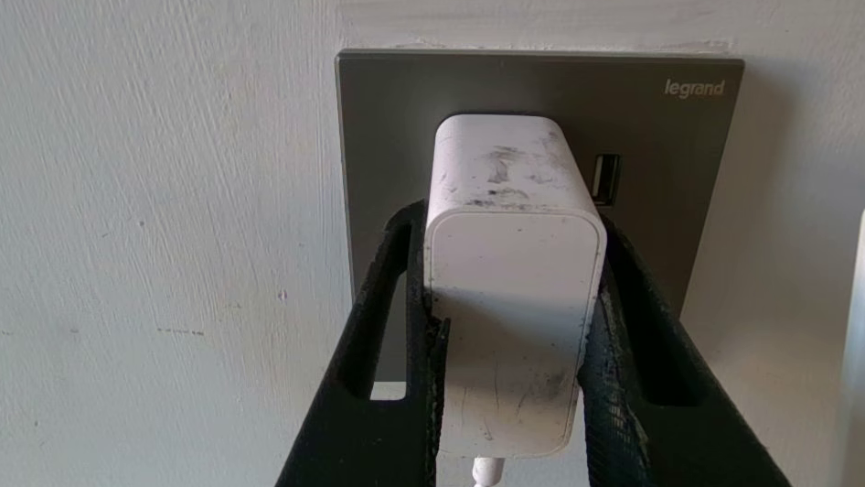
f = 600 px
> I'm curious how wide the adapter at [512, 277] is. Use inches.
1.1 inches or so.
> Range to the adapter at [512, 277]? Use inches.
About 3.9 inches.
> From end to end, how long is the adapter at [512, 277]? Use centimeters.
Somewhere around 7.0 centimeters.
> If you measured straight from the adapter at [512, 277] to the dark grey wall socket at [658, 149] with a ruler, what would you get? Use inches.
Around 2.2 inches, point to point.
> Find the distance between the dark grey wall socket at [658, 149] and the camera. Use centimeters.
13.1 centimeters or so.
